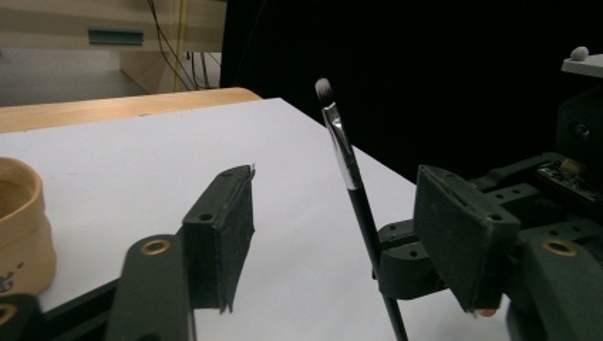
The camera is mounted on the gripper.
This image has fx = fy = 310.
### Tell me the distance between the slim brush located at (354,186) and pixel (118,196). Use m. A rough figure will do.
approximately 0.27m

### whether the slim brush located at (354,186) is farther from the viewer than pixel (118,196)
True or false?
false

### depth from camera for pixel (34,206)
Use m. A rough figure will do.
approximately 0.17m

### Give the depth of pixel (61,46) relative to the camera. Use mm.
approximately 1188mm

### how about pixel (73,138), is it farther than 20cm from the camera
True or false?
true

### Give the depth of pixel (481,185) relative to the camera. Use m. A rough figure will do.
approximately 0.16m

